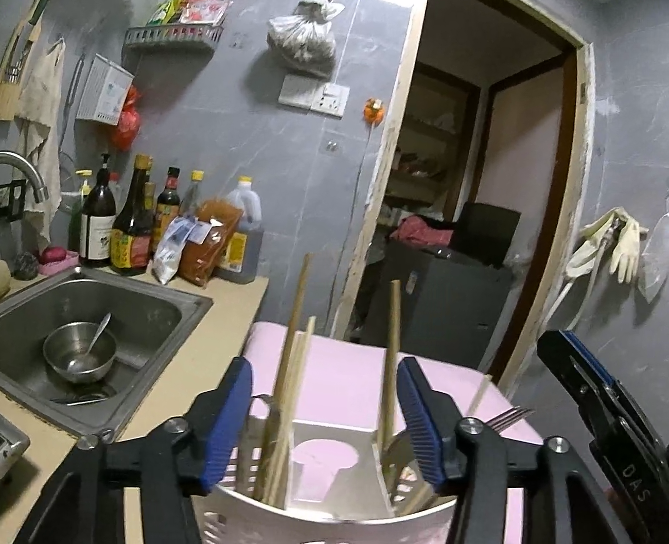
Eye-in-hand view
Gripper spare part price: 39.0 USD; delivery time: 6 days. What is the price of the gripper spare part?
The gripper spare part costs 39.0 USD.
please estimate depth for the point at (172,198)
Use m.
around 0.7 m
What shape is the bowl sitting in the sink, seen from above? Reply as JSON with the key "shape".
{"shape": "round"}
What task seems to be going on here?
Handling a utensil holder
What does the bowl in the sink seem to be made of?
It seems to be made of shiny metal, probably stainless steel.
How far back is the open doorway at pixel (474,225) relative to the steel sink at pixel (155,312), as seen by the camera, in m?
around 1.0 m
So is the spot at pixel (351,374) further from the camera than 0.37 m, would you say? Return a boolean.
true
